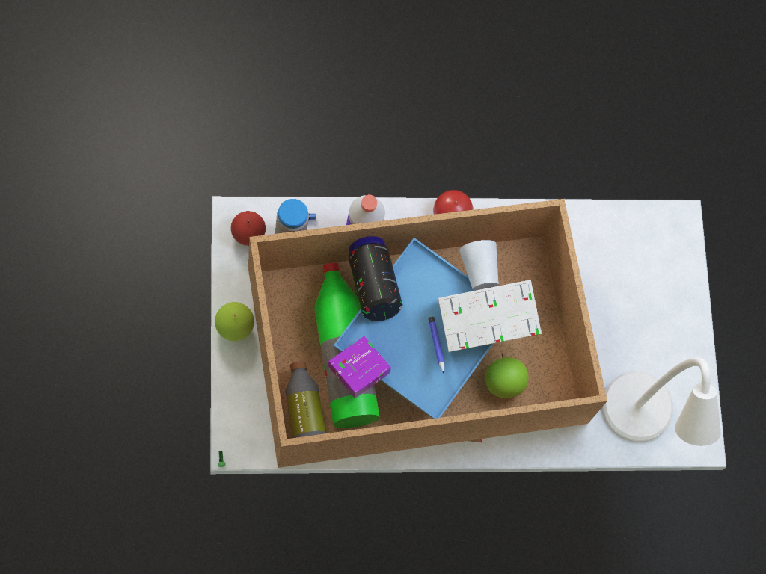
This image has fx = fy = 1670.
Input: At what distance from the camera does the marker seen at <437, 342> appear? [metres]
Output: 3.09 metres
Input: How far from the camera would you say the box seen at <489, 315> is? [metres]
Output: 3.05 metres
Input: How far apart, point to point, are the cup seen at <481, 264> and the box seen at <489, 315>? [metres]
Output: 0.10 metres
Input: Please compare the spot at <90, 187> and the jar seen at <374, 279> and say which is nearer to the camera.
Output: the jar seen at <374, 279>
Input: How far off is the cup seen at <481, 264> from whoever took this picture? [metres]
Output: 3.09 metres
